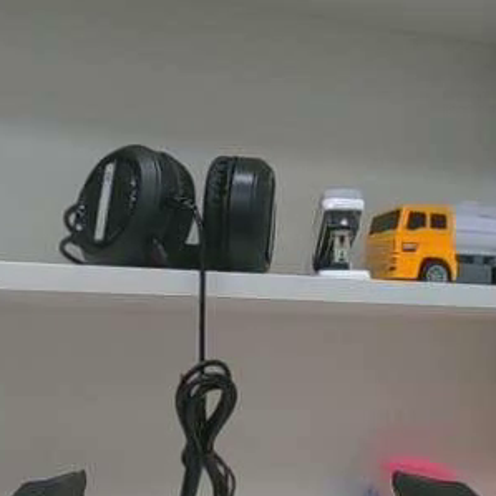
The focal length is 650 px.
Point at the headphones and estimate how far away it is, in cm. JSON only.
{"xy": [135, 213], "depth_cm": 45.8}
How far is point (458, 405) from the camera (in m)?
0.784
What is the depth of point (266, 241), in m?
0.498
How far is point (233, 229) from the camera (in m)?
0.483
